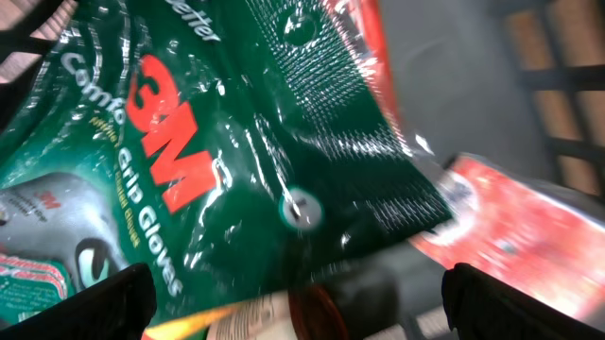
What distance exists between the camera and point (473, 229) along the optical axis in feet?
0.469

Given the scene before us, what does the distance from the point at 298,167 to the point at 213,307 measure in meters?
0.068

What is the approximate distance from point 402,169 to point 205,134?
2.65 inches

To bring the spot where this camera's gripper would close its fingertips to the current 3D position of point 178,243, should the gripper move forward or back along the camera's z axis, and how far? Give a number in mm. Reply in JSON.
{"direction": "forward", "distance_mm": 26}

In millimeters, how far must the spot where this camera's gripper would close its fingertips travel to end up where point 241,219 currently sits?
30

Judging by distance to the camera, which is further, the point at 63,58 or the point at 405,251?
the point at 405,251

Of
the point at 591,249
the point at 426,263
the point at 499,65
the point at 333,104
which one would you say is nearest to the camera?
the point at 333,104

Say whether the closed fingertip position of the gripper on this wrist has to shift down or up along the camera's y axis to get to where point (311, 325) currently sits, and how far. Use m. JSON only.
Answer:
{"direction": "down", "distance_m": 0.045}

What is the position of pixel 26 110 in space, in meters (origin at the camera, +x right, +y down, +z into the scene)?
(-0.128, -0.028, 0.140)

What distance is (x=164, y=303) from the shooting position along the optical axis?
13.0cm

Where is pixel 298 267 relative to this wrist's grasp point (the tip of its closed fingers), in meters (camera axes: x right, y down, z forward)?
(-0.001, 0.000, 0.012)

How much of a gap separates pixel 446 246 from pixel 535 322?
0.306 feet

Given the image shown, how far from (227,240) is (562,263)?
136 mm

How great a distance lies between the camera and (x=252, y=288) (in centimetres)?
11.4

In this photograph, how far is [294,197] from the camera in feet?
0.334

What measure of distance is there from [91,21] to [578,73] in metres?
0.187

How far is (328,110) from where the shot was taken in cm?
9.1

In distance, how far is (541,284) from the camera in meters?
0.129

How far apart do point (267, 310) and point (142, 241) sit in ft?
0.226

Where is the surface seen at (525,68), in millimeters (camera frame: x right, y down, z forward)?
(97, -45, 132)

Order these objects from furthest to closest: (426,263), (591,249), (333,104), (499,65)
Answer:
(426,263), (499,65), (591,249), (333,104)

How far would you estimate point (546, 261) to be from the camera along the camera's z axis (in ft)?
0.419

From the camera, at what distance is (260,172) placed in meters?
0.104

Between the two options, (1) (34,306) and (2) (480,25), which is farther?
(1) (34,306)

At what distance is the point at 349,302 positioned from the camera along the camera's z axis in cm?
19.6

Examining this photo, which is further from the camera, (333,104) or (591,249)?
(591,249)

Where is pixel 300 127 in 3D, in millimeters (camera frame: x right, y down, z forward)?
(-1, -14, 95)
